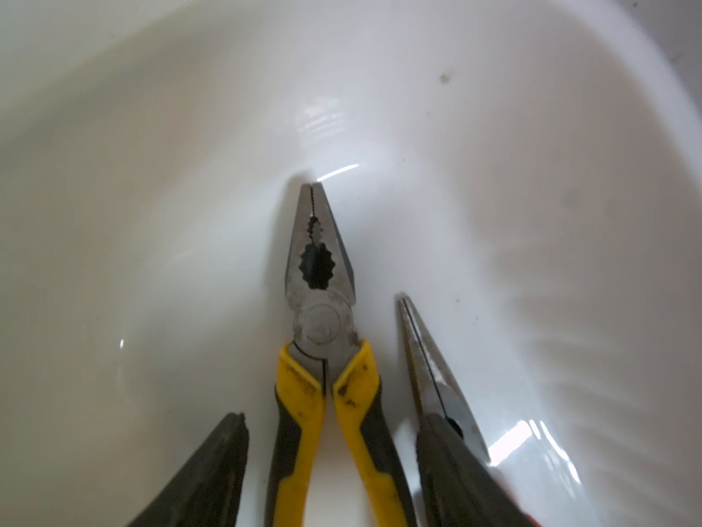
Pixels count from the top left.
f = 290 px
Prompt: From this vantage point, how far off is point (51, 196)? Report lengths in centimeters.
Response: 10.8

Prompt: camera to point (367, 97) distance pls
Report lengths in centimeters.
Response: 10.5

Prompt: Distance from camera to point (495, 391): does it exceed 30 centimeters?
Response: nope

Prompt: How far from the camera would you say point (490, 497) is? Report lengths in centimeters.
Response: 6.4

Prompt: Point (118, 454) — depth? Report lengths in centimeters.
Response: 10.8

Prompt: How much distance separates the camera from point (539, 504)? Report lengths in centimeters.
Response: 11.3

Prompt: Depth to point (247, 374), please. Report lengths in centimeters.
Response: 11.0

